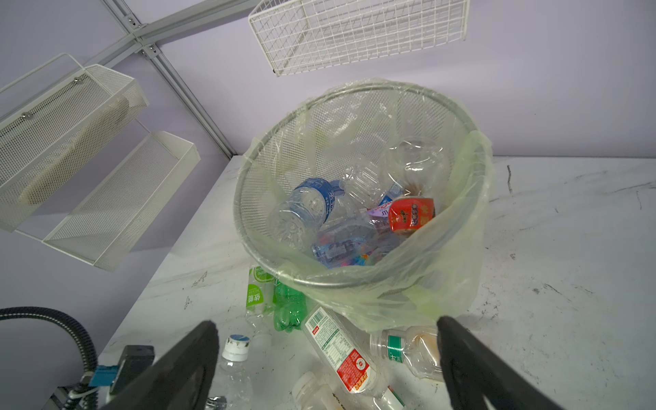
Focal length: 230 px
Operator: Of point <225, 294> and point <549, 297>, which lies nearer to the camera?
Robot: Point <549, 297>.
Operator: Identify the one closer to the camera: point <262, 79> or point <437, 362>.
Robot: Point <437, 362>.
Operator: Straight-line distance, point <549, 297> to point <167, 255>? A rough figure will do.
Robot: Roughly 864 mm.
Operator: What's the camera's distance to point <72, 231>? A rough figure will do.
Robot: Roughly 510 mm.
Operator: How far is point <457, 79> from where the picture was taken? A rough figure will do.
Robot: Roughly 443 mm.
